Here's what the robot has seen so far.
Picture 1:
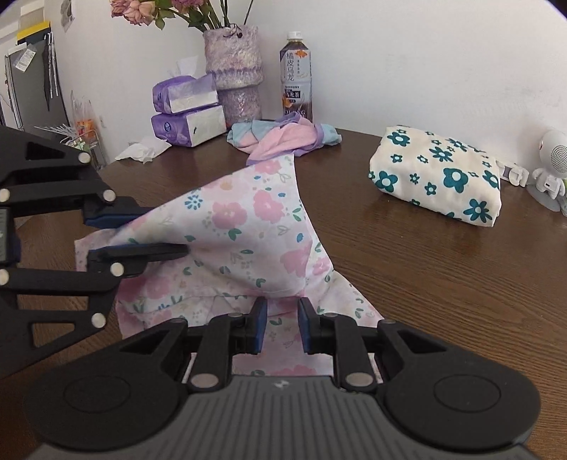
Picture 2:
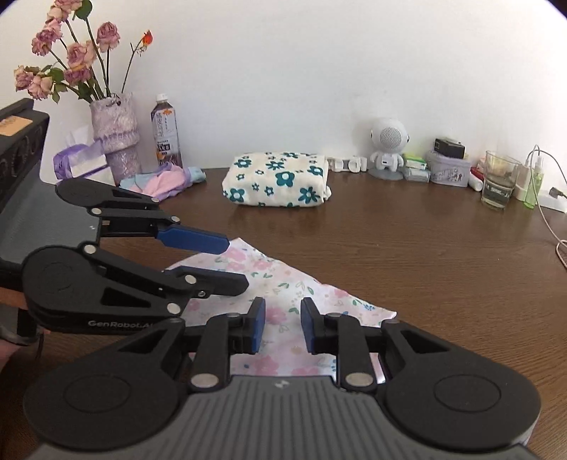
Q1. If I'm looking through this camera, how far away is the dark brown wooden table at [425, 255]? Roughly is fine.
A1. 30 centimeters.

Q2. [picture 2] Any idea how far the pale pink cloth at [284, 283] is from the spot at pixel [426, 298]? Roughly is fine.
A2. 15 centimeters.

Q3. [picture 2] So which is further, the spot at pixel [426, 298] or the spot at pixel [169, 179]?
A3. The spot at pixel [169, 179].

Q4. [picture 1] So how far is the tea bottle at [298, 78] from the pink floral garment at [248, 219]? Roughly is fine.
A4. 44 centimeters.

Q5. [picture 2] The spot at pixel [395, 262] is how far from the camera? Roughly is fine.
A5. 29 centimeters.

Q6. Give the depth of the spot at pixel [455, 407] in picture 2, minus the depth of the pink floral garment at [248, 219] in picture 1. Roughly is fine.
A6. -11 centimeters.

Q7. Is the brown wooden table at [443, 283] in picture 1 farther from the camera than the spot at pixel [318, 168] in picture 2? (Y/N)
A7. N.

